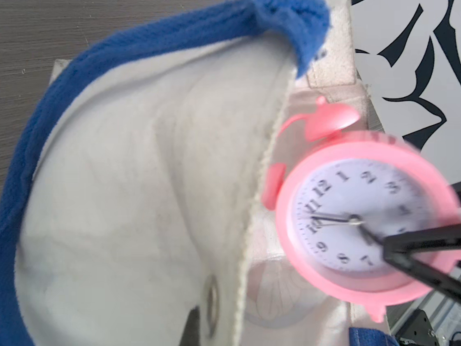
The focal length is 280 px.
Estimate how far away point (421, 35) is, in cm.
56.9
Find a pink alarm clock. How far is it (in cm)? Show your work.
Location: (362, 190)
Edges: (308, 281), (400, 139)
Size in the image = sqrt((400 - 308)**2 + (281 - 139)**2) = 169 px
Physical size ~ 9.8 cm
Distance = focal length * physical size / size in the image = 280 * 9.8 / 169 = 16.2 cm
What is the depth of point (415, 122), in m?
0.615
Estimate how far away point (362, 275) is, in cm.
18.0
